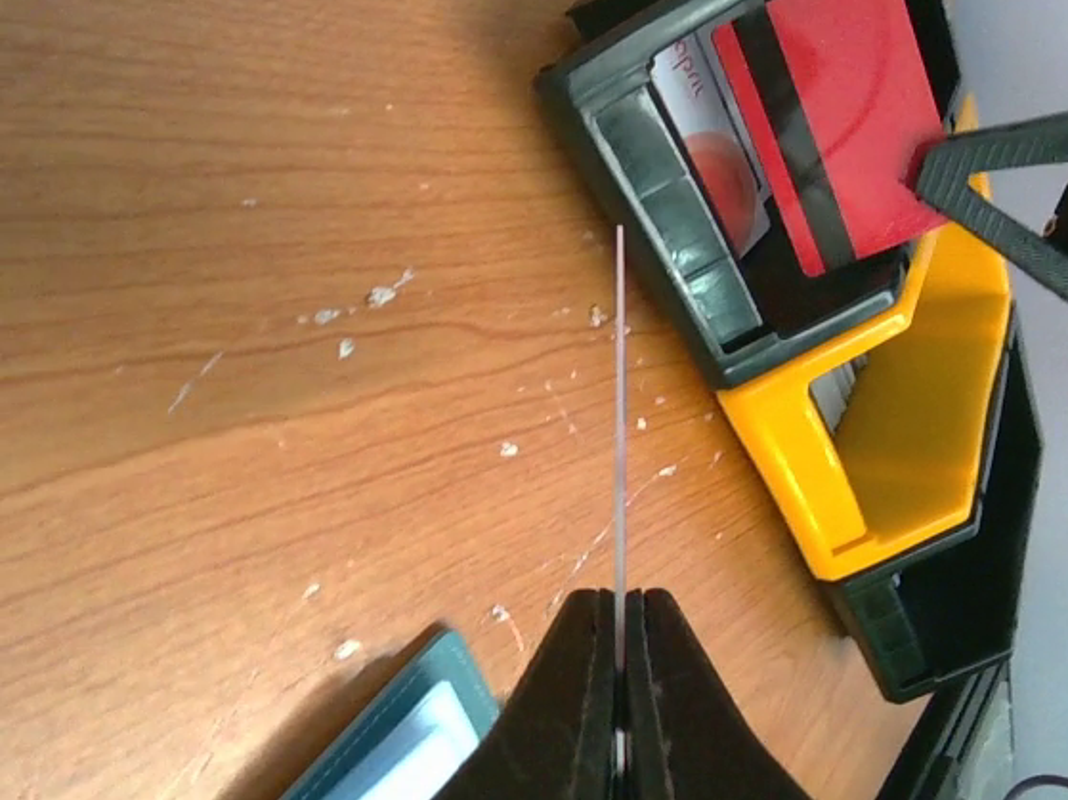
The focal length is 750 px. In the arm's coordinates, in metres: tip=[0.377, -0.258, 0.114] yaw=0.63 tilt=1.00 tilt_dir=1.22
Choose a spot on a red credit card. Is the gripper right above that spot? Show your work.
Red credit card: at (826, 73)
Spot straight below the gripper: (243, 547)
Error right in the image ≈ 0.136 m
Error up in the image ≈ 0.129 m
Image right, in the arm's axes = (cos(yaw), sin(yaw)) = (cos(0.63), sin(0.63)) = (0.808, 0.589)
Image up, in the arm's axes = (-sin(yaw), cos(yaw)) = (-0.589, 0.808)
Move = error right × image right + error up × image up = 0.136 × (0.808, 0.589) + 0.129 × (-0.589, 0.808) = (0.034, 0.184) m
Goal = tip + move = (0.377, -0.258) + (0.034, 0.184) = (0.411, -0.074) m
Length of the move = √(0.034² + 0.184²) = 0.187 m
Lined up (within 0.02 m)? 0.187 ≥ 0.02, so no
